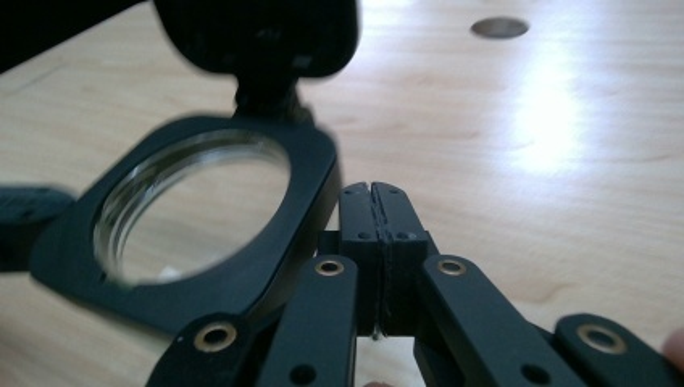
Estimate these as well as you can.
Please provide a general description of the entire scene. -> The black, jointed jaws of a gripper extend into view above a light wood-grain surface. To the left is a black object with a large round, glass-like opening and a dark rounded part attached at its top. A bright reflection and a dark round spot are visible on the surface in the background.
Which one is closer up, the spot at (x=237, y=66) or the spot at (x=452, y=226)? Tell me briefly. -> The spot at (x=237, y=66), I think.
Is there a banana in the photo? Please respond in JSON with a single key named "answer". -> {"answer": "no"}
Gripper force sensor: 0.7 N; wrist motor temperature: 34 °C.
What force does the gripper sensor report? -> The gripper force sensor reports 0.7 N.
